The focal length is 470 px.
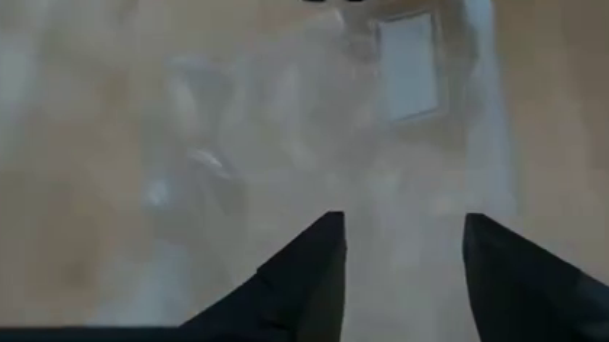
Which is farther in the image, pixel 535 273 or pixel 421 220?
pixel 421 220

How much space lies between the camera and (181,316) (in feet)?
0.651

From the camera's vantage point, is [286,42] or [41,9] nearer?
[286,42]

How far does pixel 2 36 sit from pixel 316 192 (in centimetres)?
30.3

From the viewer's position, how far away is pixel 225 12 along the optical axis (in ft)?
0.820

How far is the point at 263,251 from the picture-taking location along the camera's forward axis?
0.622ft

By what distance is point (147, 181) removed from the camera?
0.770 feet

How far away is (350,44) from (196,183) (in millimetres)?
93

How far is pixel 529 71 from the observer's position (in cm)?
15.9

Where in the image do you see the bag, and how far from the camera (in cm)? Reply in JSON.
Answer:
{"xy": [319, 122], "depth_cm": 19.7}

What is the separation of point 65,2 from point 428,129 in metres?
0.283

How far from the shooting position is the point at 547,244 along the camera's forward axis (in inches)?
5.49

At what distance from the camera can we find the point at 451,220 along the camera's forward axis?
0.156 meters

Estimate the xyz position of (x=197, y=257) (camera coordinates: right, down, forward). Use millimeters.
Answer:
(-44, 36, 205)

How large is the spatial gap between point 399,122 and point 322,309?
11.3 centimetres

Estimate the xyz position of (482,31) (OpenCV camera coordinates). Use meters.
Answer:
(0.069, -0.054, 0.174)

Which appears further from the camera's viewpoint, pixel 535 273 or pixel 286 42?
pixel 286 42

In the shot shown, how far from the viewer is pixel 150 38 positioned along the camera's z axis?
274 mm
